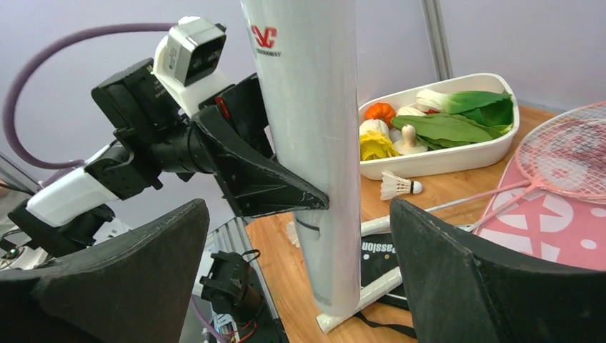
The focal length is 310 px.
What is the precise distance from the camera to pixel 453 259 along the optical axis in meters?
0.086

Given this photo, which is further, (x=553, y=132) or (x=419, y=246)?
(x=553, y=132)

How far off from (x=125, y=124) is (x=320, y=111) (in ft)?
0.712

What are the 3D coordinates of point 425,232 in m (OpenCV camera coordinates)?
(0.044, 0.022, 0.106)

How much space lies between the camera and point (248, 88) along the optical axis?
0.928ft

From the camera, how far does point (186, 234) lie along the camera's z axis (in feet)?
0.396

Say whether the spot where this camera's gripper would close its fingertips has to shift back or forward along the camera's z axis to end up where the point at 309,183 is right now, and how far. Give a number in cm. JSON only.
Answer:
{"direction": "forward", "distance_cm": 9.0}

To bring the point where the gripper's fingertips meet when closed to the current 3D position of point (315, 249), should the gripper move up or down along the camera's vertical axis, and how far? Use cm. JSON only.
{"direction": "down", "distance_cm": 5.8}

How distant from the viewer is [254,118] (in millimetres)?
290

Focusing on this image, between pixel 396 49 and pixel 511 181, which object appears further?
pixel 396 49

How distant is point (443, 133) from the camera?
0.636 m

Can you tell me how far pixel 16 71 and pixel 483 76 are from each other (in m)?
0.972

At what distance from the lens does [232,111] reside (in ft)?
0.873

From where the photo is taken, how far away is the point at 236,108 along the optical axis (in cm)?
27.0

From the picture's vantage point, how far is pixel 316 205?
242mm

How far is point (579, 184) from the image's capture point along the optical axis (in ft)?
1.572

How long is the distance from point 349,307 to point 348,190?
184 millimetres

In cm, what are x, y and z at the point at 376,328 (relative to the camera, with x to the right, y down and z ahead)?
(12.0, 25.0, 48.1)

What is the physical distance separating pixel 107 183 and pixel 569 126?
75.6cm

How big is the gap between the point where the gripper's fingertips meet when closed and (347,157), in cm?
9.3

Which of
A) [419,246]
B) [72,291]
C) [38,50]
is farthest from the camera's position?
[38,50]

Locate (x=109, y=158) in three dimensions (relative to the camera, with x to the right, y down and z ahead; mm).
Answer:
(-204, -12, 327)

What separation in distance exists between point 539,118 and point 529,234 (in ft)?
1.091

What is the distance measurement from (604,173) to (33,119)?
1023mm

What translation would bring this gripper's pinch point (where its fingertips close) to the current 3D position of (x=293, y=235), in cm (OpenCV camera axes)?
(-0.9, 13.4, 56.4)

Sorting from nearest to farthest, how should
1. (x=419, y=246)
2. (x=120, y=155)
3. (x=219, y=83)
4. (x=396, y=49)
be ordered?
(x=419, y=246) < (x=219, y=83) < (x=120, y=155) < (x=396, y=49)

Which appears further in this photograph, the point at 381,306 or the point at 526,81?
the point at 526,81
